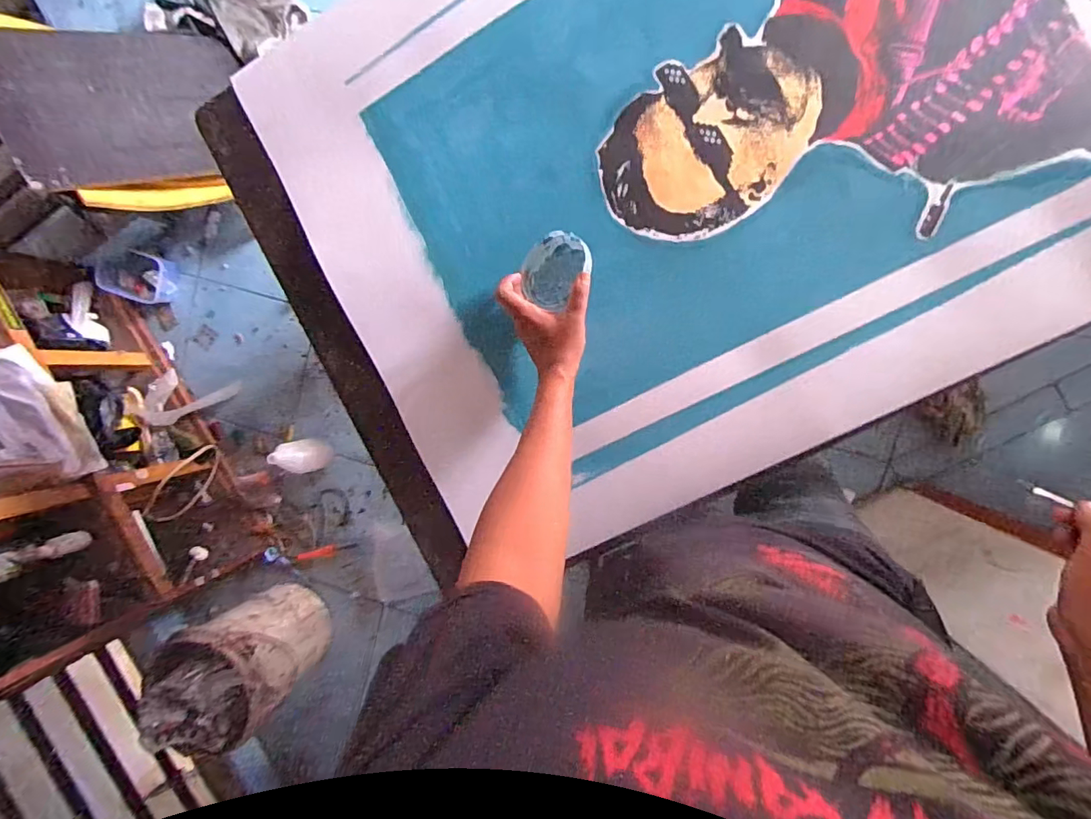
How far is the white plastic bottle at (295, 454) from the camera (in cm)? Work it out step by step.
Endpoints: (267, 463), (332, 450)
Real span ~ 18.3 cm
Apparent span = sqrt((332 - 267)**2 + (463 - 450)**2) = 66 px
Focal length ~ 520 px
Distance = focal length * real span / apparent span = 520 * 18.3 / 66 = 144.2 cm
